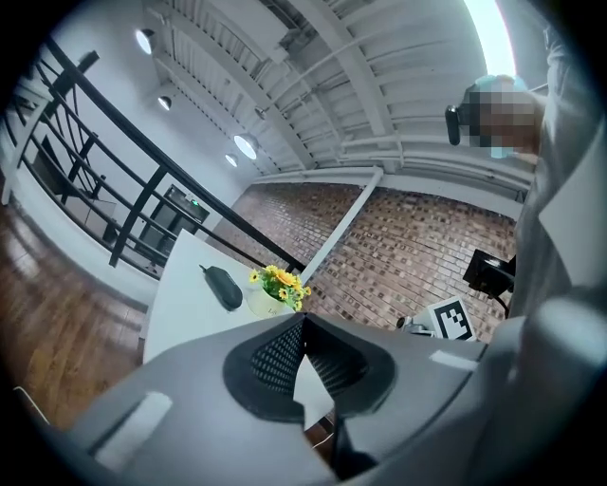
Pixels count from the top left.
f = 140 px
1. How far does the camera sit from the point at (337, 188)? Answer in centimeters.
Roughly 219 centimeters.
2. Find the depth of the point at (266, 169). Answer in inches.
Looks like 181 inches.
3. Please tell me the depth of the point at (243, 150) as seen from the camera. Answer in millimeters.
Approximately 2215 millimeters.
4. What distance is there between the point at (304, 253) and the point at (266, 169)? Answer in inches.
About 160 inches, straight-line.
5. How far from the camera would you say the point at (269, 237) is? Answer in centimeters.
Roughly 251 centimeters from the viewpoint.
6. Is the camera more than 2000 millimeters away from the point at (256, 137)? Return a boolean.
True
